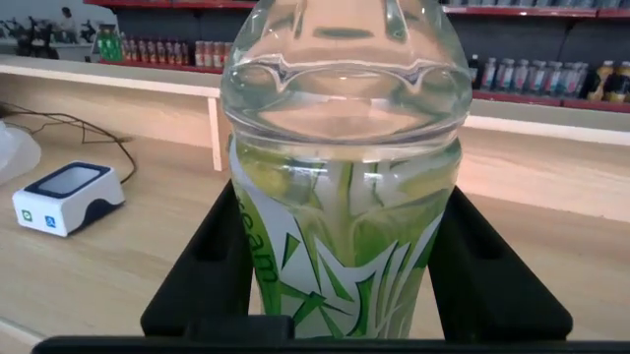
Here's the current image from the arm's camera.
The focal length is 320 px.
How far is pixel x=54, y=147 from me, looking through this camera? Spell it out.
twenty-nine inches
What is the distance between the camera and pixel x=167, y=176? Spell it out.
twenty-three inches
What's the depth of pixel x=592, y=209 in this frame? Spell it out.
nineteen inches
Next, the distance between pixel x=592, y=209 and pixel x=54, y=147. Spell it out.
forty-one inches
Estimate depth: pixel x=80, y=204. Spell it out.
eighteen inches
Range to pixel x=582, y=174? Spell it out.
eighteen inches
